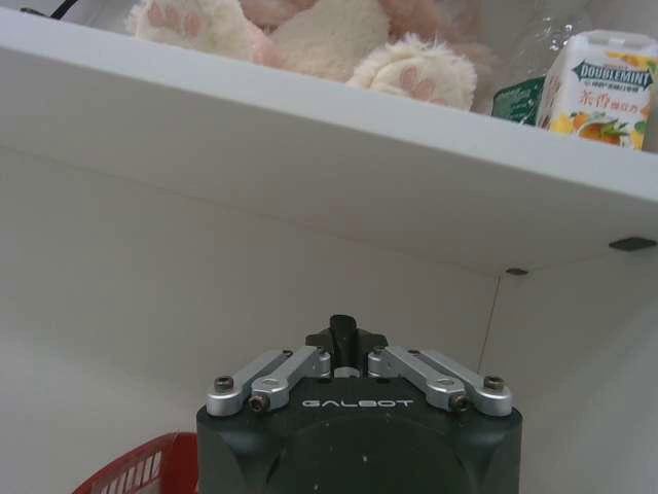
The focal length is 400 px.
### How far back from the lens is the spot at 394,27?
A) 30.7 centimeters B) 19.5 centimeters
A

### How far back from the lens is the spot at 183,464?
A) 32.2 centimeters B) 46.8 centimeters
A

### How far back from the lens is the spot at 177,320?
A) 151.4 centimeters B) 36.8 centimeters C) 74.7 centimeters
B

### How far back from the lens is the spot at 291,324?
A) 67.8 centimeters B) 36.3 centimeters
B

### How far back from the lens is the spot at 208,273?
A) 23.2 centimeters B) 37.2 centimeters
B

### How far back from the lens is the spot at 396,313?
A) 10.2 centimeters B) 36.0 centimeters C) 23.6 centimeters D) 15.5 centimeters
B

